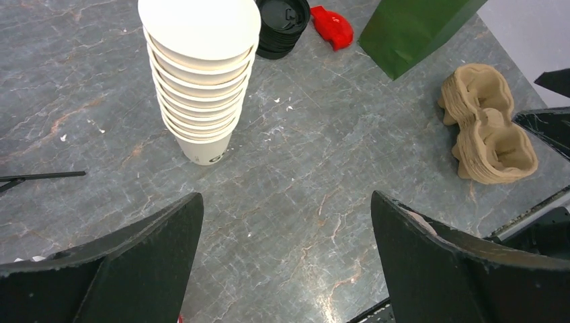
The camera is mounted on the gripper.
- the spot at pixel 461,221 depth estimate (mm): 494
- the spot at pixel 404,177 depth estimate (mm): 499
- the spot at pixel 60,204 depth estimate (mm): 367
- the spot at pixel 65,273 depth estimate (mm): 58
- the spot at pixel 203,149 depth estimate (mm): 349
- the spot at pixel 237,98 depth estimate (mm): 282
